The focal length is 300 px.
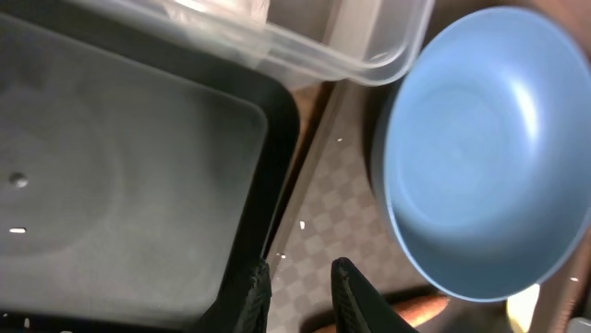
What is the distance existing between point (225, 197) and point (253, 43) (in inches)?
4.38

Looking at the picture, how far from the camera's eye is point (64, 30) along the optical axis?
16.2cm

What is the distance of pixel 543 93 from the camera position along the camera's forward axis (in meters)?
0.25

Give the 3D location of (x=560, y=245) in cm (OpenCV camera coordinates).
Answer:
(20.7, 6.2, 23.5)

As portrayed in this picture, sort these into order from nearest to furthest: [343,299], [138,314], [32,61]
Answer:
1. [343,299]
2. [32,61]
3. [138,314]

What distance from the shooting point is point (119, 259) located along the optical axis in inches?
7.11

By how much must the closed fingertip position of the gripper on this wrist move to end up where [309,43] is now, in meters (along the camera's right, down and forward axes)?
(0.005, -0.079, 0.015)

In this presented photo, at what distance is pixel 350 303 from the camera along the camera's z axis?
66 millimetres

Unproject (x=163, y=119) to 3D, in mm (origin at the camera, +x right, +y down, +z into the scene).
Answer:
(-82, -29, 182)

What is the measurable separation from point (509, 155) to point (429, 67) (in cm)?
11.9

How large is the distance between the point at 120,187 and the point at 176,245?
4.9cm

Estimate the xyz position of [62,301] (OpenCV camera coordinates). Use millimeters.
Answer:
(-138, 78, 173)

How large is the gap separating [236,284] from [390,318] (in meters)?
0.04

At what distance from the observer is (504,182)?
26.9 cm

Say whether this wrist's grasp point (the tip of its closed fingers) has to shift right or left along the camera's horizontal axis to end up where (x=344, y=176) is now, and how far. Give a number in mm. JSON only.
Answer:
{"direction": "right", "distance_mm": 36}

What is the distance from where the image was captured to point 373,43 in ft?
0.47

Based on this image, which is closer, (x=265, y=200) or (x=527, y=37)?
(x=265, y=200)

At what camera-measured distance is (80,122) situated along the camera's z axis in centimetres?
16.9

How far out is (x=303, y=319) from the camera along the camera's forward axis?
22.4cm

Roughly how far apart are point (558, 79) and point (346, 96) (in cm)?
17.3

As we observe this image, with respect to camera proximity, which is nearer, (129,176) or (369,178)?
(129,176)

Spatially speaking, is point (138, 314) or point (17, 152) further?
point (138, 314)

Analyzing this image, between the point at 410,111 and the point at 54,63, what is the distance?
23.4cm

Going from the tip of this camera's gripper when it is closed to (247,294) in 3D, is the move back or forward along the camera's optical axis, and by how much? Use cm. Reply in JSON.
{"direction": "back", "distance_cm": 2.3}

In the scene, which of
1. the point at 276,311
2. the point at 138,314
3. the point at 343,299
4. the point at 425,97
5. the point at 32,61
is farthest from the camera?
the point at 425,97

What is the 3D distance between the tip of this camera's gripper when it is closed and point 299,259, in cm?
12.9

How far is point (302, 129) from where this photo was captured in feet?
0.69
